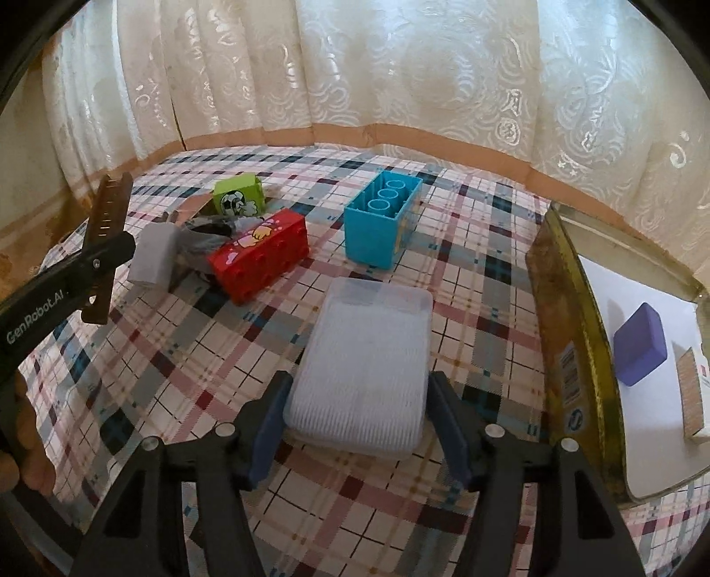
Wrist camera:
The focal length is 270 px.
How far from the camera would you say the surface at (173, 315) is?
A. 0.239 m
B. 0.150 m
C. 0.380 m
B.
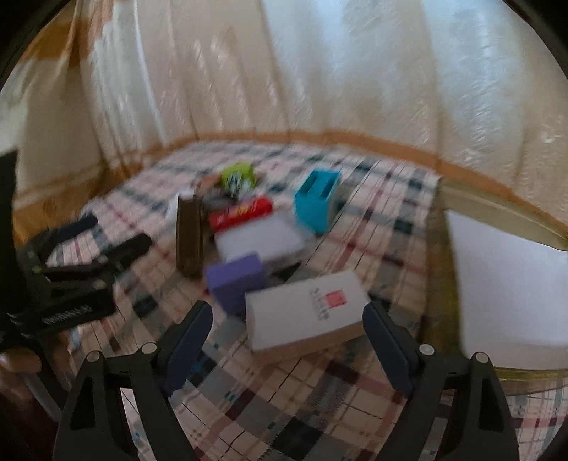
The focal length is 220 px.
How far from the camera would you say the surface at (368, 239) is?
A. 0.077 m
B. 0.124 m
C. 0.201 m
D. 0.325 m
C.
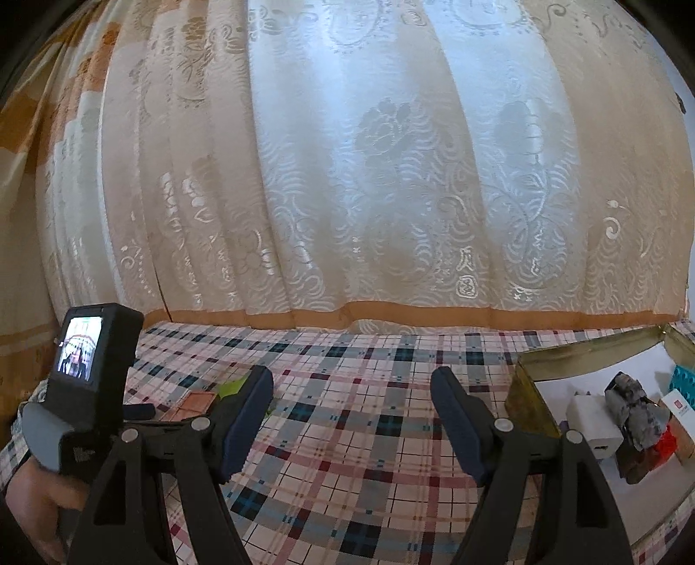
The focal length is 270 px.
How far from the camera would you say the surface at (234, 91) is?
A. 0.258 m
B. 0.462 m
A.
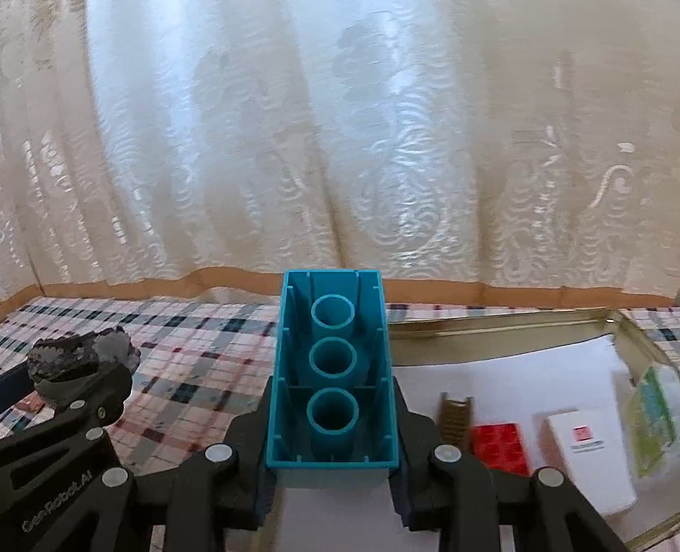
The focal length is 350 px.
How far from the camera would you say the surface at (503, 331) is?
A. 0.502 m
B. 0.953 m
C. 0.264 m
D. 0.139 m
C.
